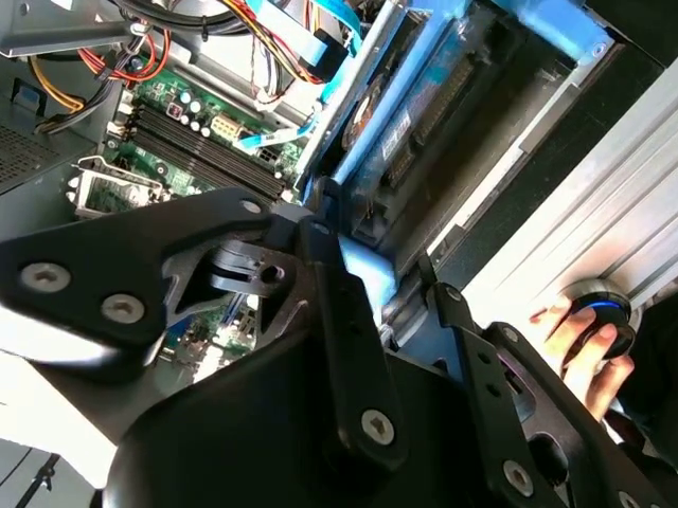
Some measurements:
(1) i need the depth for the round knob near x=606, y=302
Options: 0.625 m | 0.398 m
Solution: 0.398 m
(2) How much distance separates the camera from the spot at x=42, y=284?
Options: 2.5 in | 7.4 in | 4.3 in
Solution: 2.5 in
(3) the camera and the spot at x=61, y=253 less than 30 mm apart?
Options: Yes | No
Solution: No
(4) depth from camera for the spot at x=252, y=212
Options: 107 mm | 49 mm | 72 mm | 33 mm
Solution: 107 mm
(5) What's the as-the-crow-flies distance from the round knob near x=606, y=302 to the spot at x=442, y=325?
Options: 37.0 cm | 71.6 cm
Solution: 37.0 cm
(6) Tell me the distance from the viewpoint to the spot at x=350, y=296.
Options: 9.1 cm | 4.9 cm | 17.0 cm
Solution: 9.1 cm
